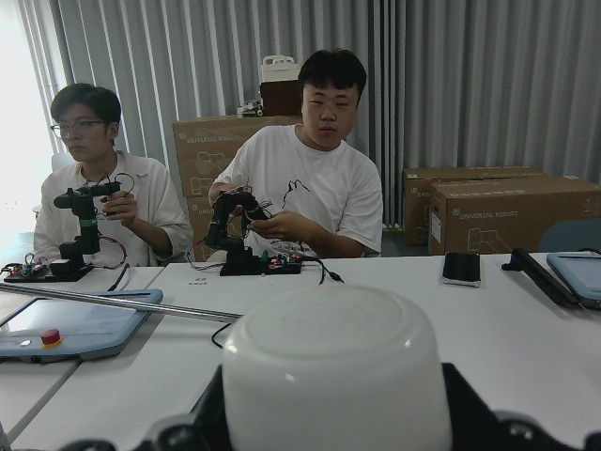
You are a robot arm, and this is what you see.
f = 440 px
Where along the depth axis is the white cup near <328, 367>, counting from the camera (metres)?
Somewhere near 0.099 m.
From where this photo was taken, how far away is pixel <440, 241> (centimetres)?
Around 261.8 cm.
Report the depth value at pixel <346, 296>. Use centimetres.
Pixel <346, 296> sits about 13.2 cm away.
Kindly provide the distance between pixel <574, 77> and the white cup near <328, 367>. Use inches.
Around 140.1 in.
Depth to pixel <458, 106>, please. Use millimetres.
Its depth is about 3083 mm.
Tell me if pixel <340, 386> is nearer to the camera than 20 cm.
yep
